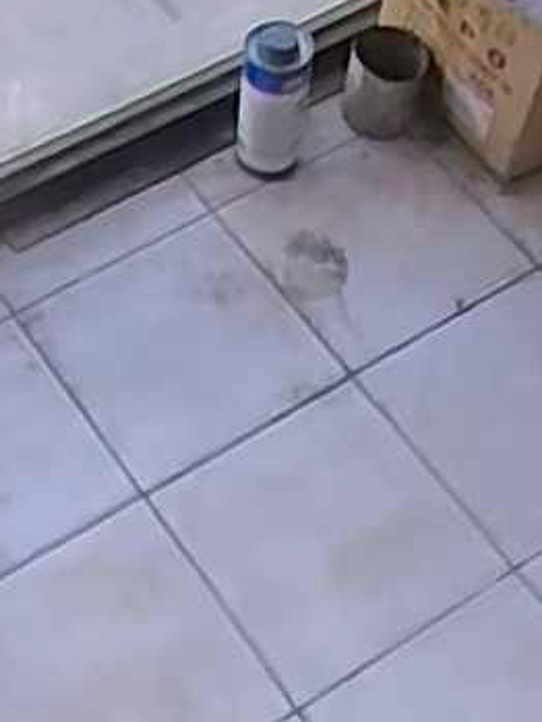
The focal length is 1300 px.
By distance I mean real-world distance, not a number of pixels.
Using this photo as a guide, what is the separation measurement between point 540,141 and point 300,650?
0.75 m

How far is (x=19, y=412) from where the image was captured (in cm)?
158.2

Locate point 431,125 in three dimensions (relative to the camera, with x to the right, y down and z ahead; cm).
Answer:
(21.4, -31.8, 181.0)

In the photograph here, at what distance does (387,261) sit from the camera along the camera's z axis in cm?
172.7

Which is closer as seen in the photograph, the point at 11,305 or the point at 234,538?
the point at 234,538

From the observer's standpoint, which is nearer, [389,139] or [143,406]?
[143,406]

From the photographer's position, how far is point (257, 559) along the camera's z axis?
58.37 inches

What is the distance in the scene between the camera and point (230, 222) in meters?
1.75

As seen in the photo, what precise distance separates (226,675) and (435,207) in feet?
2.31

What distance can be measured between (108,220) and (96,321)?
15.5 cm

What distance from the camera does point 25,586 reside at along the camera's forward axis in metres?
1.46

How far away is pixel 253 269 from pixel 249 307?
0.181ft

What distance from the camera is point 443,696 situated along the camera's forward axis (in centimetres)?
141.6

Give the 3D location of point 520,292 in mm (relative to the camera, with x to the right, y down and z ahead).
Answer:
(317, -86, 1716)

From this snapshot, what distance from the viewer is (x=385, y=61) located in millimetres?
1840

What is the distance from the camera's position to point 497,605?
1479 millimetres

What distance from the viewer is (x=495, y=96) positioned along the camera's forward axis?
171.1 centimetres

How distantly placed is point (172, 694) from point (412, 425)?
451mm

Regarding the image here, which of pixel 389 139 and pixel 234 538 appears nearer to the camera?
pixel 234 538

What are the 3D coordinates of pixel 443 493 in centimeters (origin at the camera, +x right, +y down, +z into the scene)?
(20.1, 15.5, 154.5)

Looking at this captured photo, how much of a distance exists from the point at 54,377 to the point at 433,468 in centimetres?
47.6
